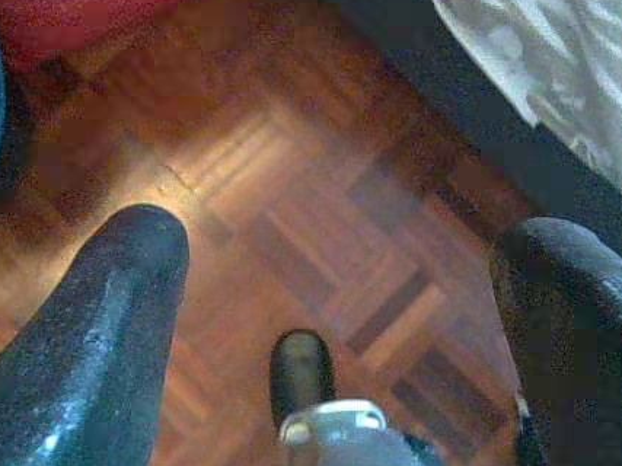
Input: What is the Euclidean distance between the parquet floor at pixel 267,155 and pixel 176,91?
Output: 129 millimeters
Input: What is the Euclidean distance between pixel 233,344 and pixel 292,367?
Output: 74 millimeters
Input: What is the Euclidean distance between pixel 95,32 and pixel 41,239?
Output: 236 millimeters
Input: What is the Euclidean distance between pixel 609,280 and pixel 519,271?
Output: 20 millimeters
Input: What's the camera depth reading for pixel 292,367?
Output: 636 millimeters
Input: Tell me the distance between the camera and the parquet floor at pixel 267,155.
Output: 676 millimeters
